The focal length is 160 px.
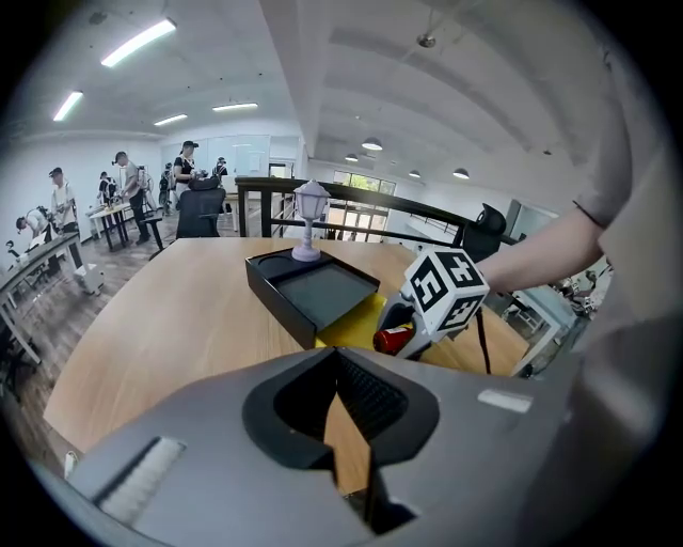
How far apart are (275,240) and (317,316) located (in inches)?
21.14

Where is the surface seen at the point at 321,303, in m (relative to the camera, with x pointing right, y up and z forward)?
(-0.032, -0.062, 0.297)

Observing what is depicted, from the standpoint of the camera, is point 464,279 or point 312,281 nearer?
point 464,279

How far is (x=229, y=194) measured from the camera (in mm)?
2033

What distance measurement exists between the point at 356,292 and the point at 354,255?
372 millimetres

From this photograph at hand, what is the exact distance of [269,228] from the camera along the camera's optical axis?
94.0 cm

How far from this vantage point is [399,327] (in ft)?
1.005

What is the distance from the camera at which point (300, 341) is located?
26.9 cm

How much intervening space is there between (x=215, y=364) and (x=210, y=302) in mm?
168

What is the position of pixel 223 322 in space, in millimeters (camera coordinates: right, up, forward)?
(-238, -106, 282)

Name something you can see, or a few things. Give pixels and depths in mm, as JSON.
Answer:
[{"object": "box", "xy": [358, 317], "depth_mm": 355}, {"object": "bottle", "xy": [392, 340], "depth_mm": 260}]

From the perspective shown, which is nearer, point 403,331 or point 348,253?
point 403,331

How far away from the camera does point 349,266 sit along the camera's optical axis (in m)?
0.416

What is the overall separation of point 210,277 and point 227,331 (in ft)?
0.739

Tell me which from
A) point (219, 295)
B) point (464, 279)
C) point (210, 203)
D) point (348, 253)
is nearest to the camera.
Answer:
point (464, 279)

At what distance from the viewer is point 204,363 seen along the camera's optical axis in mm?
199

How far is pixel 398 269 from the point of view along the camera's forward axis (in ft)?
2.120

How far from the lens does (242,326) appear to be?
28.5 centimetres
